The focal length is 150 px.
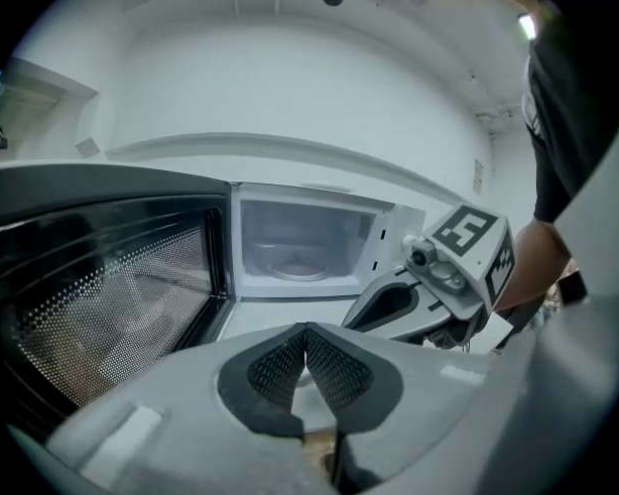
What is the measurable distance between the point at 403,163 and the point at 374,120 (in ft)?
1.725

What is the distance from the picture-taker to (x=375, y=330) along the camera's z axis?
0.125 meters

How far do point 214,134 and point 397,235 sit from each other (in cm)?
148.4

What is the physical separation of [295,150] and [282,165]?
0.178 m

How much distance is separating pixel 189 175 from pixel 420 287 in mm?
259

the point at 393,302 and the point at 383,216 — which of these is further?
the point at 383,216

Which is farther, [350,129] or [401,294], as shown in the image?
[350,129]

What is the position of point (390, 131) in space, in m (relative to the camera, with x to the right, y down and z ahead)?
(0.797, -1.145, 1.186)

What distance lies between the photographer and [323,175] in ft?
4.352

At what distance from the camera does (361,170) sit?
1366 millimetres

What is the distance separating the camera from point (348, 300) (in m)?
0.372

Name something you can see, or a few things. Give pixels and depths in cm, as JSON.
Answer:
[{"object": "turntable", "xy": [289, 262], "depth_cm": 44.9}]

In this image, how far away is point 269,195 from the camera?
10.14 inches

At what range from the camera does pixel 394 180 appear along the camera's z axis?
1458 mm

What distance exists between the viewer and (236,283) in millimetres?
300

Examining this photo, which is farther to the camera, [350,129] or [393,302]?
[350,129]

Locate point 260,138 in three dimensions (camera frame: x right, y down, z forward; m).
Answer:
(-0.406, -0.910, 1.084)

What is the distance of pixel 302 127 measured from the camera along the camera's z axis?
106.6cm
